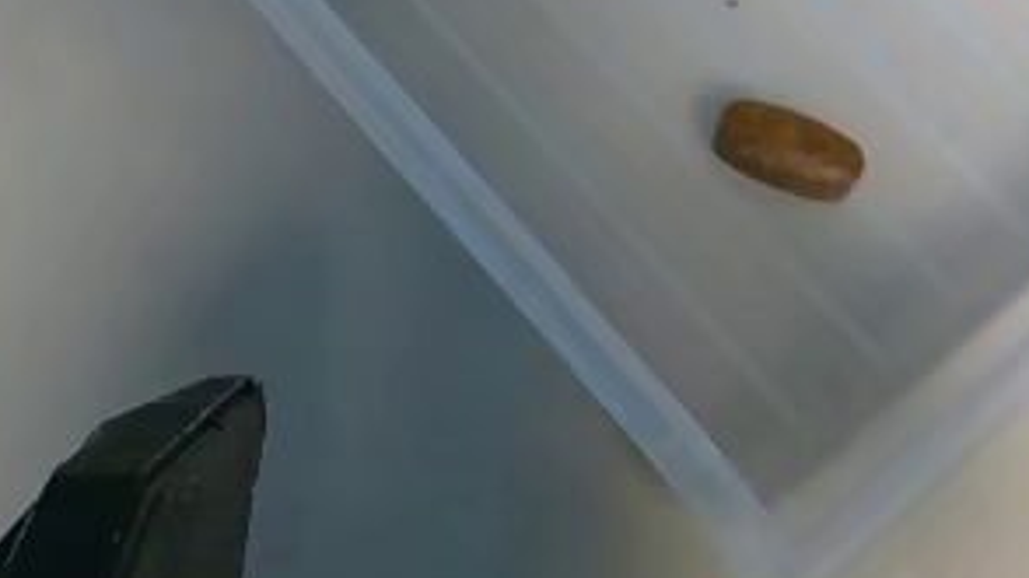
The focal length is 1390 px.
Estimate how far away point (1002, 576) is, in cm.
17.2
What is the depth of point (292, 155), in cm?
18.8
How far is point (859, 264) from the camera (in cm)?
17.7
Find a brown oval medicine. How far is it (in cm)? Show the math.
Pixel: (775, 145)
Edges: (717, 123), (860, 180)
Size in pixels = sqrt((860 - 717)^2 + (180 - 123)^2) = 154 px
True size ≈ 1.9 cm
Depth = focal length * true size / size in pixels = 1390 * 1.9 / 154 = 17.1 cm
